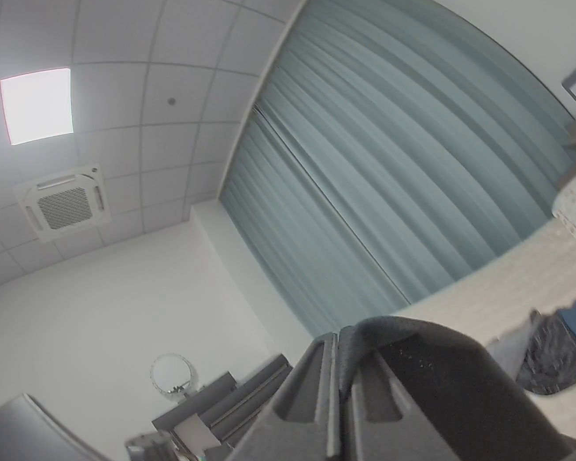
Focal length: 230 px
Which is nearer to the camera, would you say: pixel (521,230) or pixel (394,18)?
pixel (521,230)
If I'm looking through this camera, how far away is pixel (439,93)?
approximately 1063 millimetres
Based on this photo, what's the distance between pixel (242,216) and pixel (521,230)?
approximately 3065 millimetres
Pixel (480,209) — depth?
approximately 1083 millimetres
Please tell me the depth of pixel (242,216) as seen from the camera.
approximately 3212 millimetres
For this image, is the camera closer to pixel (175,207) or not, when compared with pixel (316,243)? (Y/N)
N
